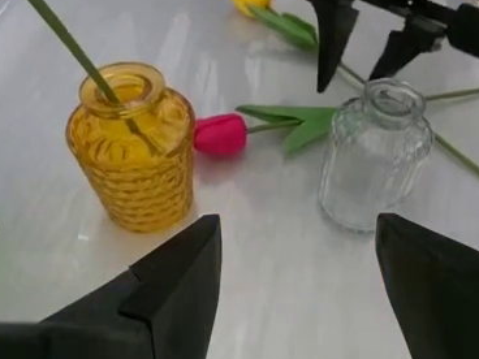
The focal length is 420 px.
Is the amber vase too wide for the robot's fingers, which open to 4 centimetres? Yep
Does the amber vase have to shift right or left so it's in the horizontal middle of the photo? Right
